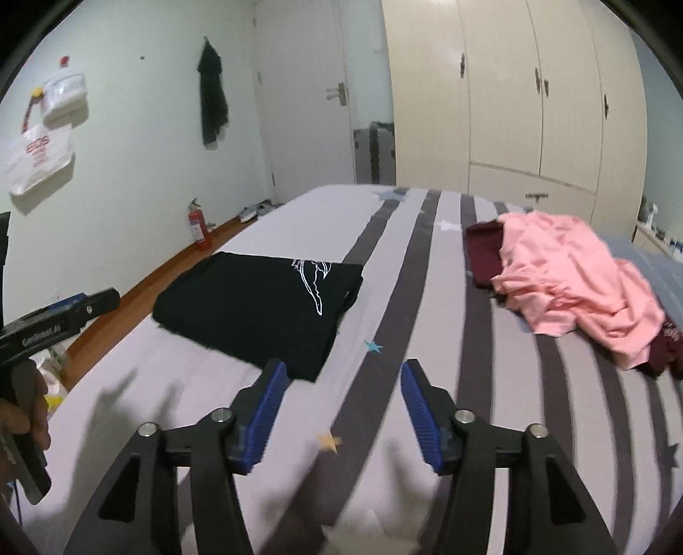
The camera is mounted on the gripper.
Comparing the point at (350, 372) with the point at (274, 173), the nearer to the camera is the point at (350, 372).
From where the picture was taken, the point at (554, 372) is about 21.9 cm away.
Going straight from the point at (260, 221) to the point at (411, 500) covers 65.7 cm.
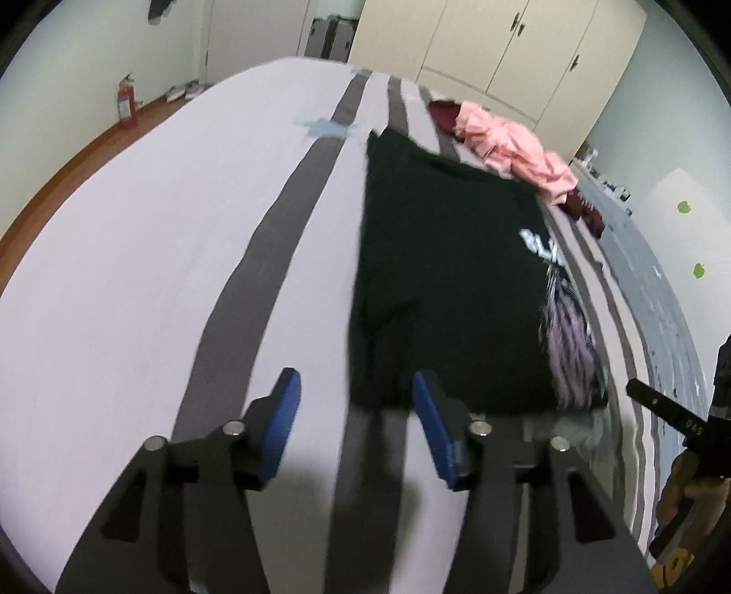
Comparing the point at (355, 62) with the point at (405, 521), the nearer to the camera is the point at (405, 521).
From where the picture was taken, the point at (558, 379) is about 19.1 cm away.
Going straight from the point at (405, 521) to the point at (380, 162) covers 34.2 cm.
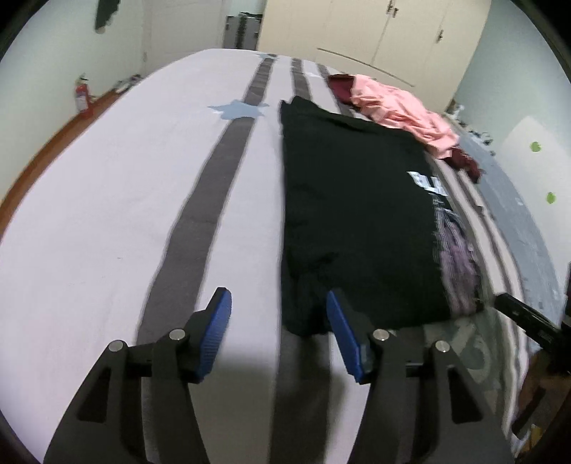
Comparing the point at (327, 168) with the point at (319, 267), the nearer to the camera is the point at (319, 267).
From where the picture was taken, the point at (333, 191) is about 21.3 cm away.
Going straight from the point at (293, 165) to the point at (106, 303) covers 22.2 cm.
